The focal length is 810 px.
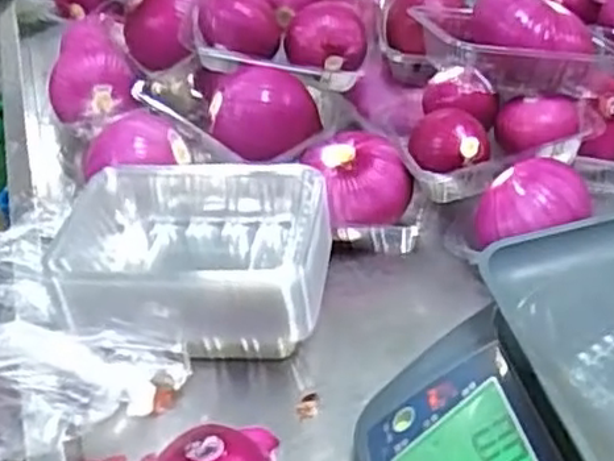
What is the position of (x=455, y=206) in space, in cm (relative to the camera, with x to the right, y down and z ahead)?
(12.7, -2.1, 67.9)

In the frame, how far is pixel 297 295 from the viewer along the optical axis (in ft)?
1.808

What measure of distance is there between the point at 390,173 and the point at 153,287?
223mm

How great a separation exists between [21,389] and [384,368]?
0.781 feet

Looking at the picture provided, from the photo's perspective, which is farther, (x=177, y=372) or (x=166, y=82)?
(x=166, y=82)

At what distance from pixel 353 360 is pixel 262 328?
0.263 ft

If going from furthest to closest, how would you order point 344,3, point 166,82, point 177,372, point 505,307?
point 166,82, point 344,3, point 177,372, point 505,307

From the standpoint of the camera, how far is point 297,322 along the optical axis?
0.572 metres

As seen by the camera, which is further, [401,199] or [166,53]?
[166,53]

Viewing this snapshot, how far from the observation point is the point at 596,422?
0.397 meters

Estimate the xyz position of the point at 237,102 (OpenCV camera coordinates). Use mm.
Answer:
(-56, -108, 684)

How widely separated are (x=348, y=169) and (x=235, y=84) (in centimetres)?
11.7

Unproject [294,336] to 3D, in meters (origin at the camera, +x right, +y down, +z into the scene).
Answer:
(-0.007, 0.074, 0.583)

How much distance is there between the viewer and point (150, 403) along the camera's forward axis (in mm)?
576

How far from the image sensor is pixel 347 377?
59.7cm

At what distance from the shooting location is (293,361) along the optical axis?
2.026 feet

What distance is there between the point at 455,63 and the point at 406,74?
6.7cm

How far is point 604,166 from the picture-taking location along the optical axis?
0.696 meters

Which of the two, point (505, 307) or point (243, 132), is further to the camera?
point (243, 132)

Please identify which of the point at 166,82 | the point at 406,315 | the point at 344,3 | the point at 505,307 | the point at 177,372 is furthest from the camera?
the point at 166,82

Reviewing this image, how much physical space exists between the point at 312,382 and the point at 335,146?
20.1cm

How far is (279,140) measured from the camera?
2.288ft

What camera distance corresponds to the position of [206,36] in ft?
2.324
